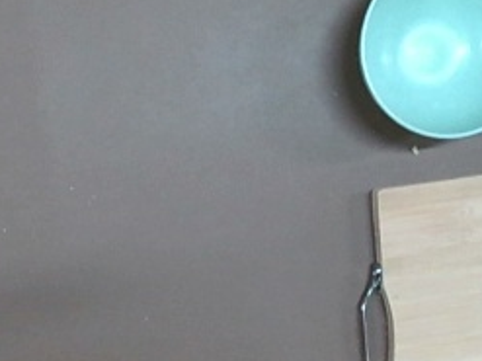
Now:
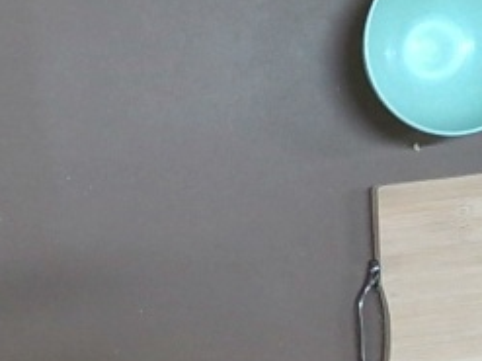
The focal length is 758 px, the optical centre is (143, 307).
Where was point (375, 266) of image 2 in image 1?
[377, 269]
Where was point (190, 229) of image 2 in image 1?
[193, 236]
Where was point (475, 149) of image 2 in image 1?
[473, 151]
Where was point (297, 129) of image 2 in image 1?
[297, 135]
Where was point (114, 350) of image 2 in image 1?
[120, 357]
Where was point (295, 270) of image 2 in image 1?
[298, 274]
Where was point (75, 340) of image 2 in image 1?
[81, 348]
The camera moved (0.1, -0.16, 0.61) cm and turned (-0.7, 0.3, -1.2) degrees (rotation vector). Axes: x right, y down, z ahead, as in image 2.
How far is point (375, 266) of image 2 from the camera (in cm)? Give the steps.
Match in image 1: (377, 269)
Lens distortion: small
With the camera's turn undone = (377, 269) rotated by (0.7, -0.3, 1.2) degrees = (374, 265)
Disparity in x = 374 - 375 = -1 px, too small to triangulate
Estimated depth: about 60.4 cm
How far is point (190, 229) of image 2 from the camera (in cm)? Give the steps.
Match in image 1: (193, 236)
Lens distortion: small
With the camera's turn undone = (193, 236) rotated by (0.7, -0.3, 1.2) degrees = (191, 228)
Disparity in x = 191 - 190 = 1 px, too small to triangulate
Estimated depth: about 60.5 cm
